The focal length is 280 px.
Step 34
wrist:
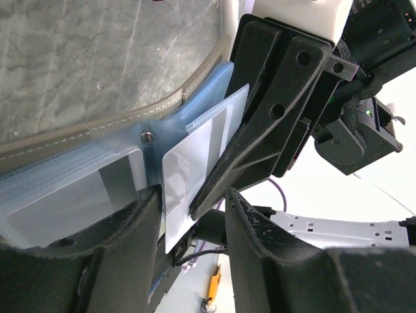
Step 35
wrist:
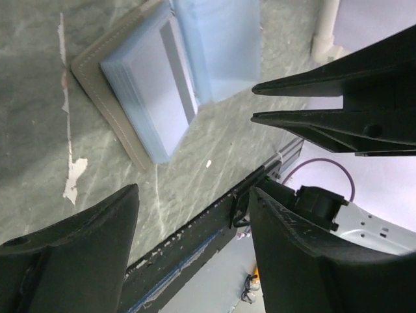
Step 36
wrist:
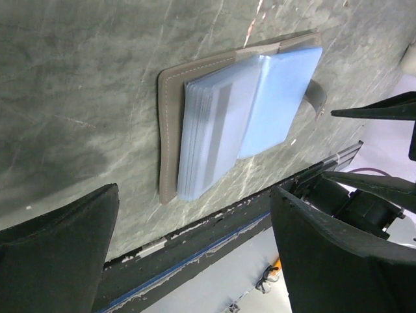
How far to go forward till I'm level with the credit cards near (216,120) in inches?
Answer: 1.8
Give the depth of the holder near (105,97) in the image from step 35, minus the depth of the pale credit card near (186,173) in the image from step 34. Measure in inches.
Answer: 0.9
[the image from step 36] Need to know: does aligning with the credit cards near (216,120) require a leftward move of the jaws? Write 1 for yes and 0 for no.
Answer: 0
